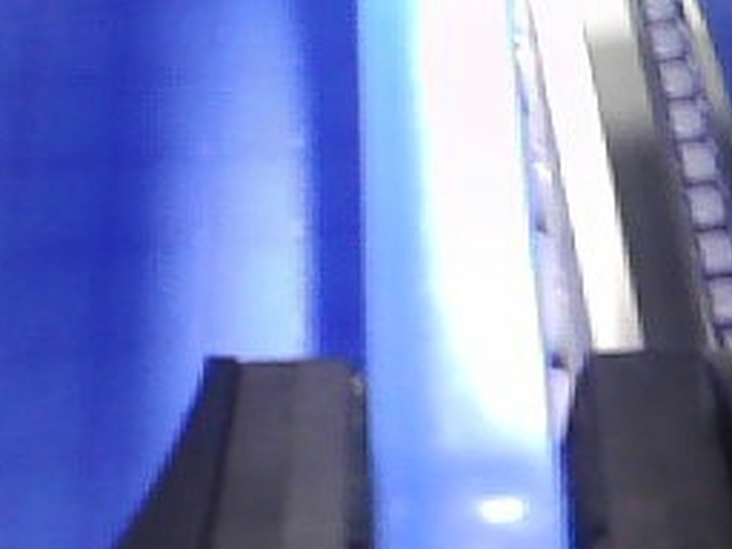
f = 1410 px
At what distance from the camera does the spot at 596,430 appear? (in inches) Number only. 4.1
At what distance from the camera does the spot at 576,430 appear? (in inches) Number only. 4.2
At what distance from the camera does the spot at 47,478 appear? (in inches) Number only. 11.0
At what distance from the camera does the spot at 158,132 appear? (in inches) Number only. 12.1
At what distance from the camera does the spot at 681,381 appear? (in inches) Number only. 4.2
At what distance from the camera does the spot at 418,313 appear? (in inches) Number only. 4.8
